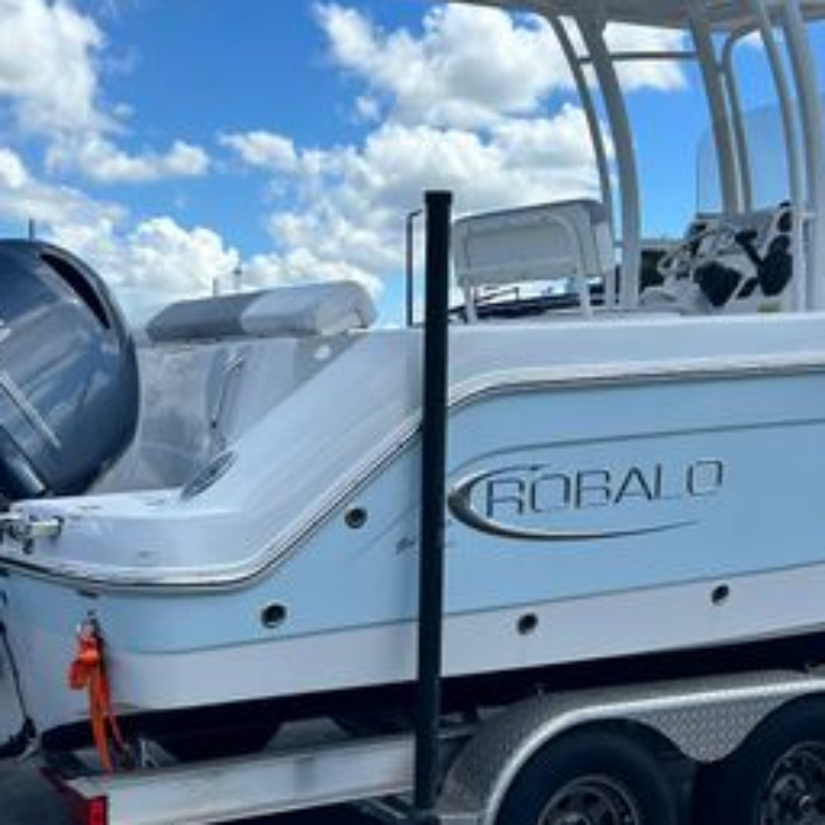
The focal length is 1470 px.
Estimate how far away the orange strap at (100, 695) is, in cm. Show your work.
Endpoints: (81, 625), (108, 774)
Actual size ≈ 39.2 cm
Size in pixels = √((108 - 81)² + (774 - 625)²) = 151 px
Distance from the camera = focal length × actual size / size in pixels = 1470 × 39.2 / 151 = 381.6 cm
